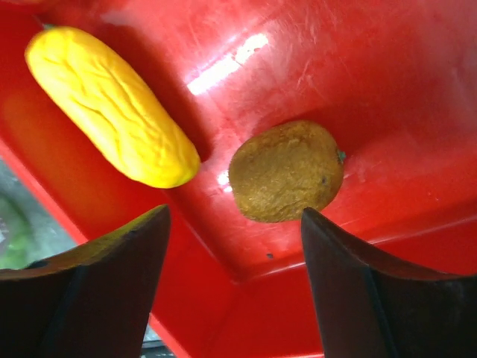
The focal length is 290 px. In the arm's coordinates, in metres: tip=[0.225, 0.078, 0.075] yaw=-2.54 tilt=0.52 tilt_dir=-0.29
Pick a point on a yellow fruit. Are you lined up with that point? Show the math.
Yellow fruit: at (92, 83)
Spot straight below the gripper: (245, 196)
Error right in the image ~ -0.096 m
Error up in the image ~ 0.056 m
Image right, in the arm's axes = (cos(yaw), sin(yaw)) = (cos(-2.54), sin(-2.54)) = (-0.824, -0.566)
Image up, in the arm's axes = (-sin(yaw), cos(yaw)) = (0.566, -0.824)
Move = error right * image right + error up * image up = -0.096 * (-0.824, -0.566) + 0.056 * (0.566, -0.824) = (0.111, 0.008) m
Target = tip + move = (0.225, 0.078) + (0.111, 0.008) = (0.336, 0.086) m
Distance to move = sqrt(0.111**2 + 0.008**2) = 0.111 m
Lined up (within 0.02 m)? 0.111 >= 0.02, so no
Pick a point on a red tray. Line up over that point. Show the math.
Red tray: at (381, 71)
Spot straight below the gripper: (245, 196)
Error right in the image ~ 0.060 m
Error up in the image ~ 0.064 m
Image right, in the arm's axes = (cos(yaw), sin(yaw)) = (cos(-2.54), sin(-2.54)) = (-0.824, -0.566)
Image up, in the arm's axes = (-sin(yaw), cos(yaw)) = (0.566, -0.824)
Move = error right * image right + error up * image up = 0.060 * (-0.824, -0.566) + 0.064 * (0.566, -0.824) = (-0.013, -0.087) m
Target = tip + move = (0.225, 0.078) + (-0.013, -0.087) = (0.212, -0.009) m
Distance to move = sqrt((-0.013)**2 + (-0.087)**2) = 0.088 m
Lined up to begin with (within 0.02 m)? 0.088 >= 0.02, so no
